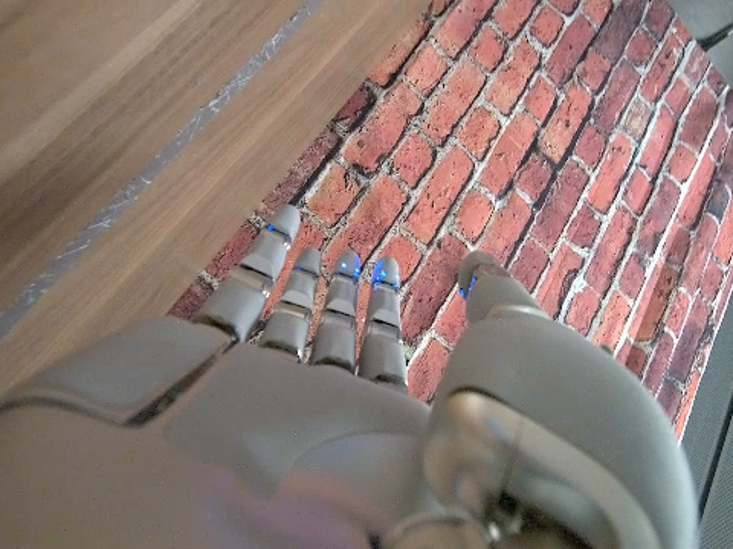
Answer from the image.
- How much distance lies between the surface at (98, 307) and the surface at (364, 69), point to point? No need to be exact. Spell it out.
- Forty-six centimetres
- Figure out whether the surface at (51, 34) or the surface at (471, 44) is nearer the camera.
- The surface at (51, 34)
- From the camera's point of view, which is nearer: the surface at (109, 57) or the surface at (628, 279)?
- The surface at (109, 57)
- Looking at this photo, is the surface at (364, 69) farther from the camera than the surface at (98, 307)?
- Yes
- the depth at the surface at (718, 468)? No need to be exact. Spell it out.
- One hundred four centimetres
